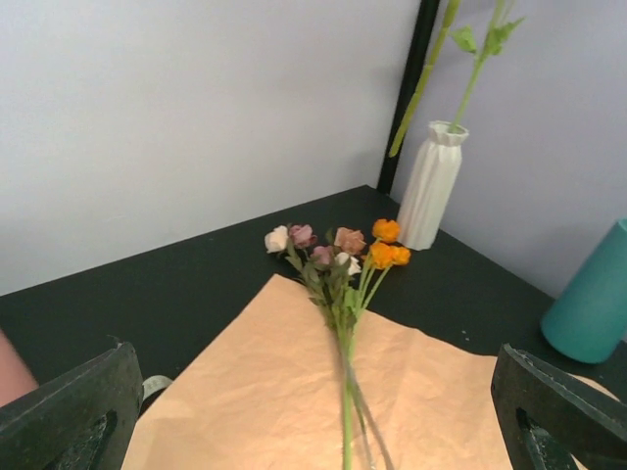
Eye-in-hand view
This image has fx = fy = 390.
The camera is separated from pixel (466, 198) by 0.849 metres.
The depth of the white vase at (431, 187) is 0.688 metres.
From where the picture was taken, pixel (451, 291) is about 0.676 metres away.
